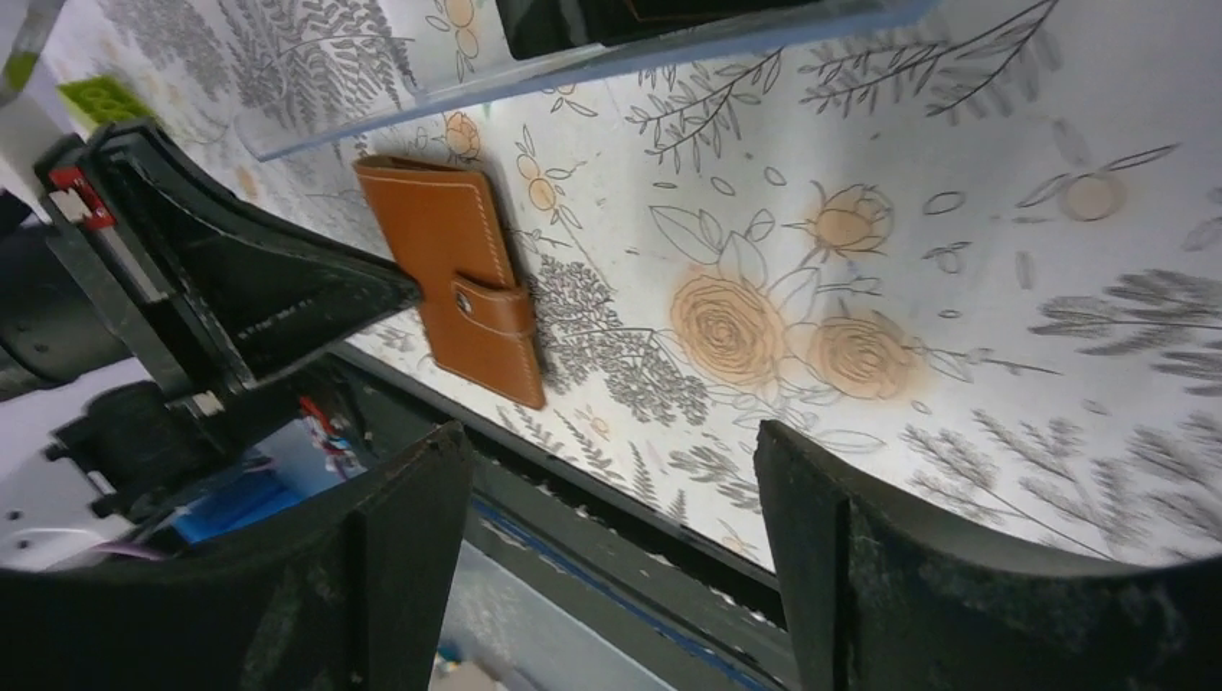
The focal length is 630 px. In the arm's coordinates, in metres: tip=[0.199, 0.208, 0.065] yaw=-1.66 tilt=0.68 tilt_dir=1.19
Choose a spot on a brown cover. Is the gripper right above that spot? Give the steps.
Brown cover: pixel (430, 200)
Spot straight below the gripper: (738, 310)
Error right in the picture ≈ -0.124 m
Error up in the picture ≈ 0.005 m
Picture right, in the arm's axes = (cos(yaw), sin(yaw)) = (cos(-1.66), sin(-1.66)) = (-0.089, -0.996)
Picture up, in the arm's axes = (-sin(yaw), cos(yaw)) = (0.996, -0.089)
Move = error right × picture right + error up × picture up = -0.124 × (-0.089, -0.996) + 0.005 × (0.996, -0.089) = (0.016, 0.123) m
Target = tip + move = (0.199, 0.208) + (0.016, 0.123) = (0.215, 0.331) m
Length of the move = √(0.016² + 0.123²) = 0.124 m
Lined up (within 0.02 m)? 0.124 ≥ 0.02, so no
